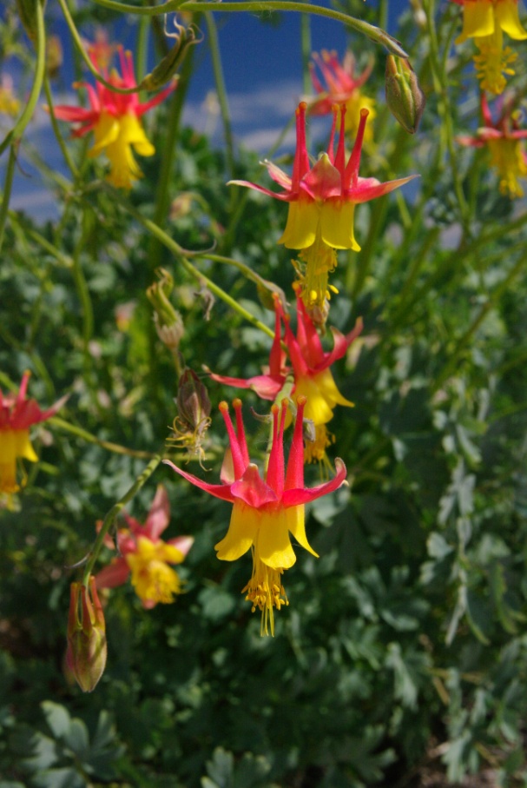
In this image, the depth of the yellow stamen cluster at pixel column 265, row 592 is roughly 232 mm.
The yellow stamen cluster at pixel column 265, row 592 and the columbine flower at pixel column 265, row 506 are 21 mm apart.
The breadth of the columbine flower at pixel column 265, row 506 is about 35 mm.
The longest visible dimension of the unopened flower bud at pixel column 86, row 636 is 23 mm.
The yellow stamen cluster at pixel column 265, row 592 measures 9 mm across.
For the unopened flower bud at pixel column 86, row 636, the width is 8 mm.
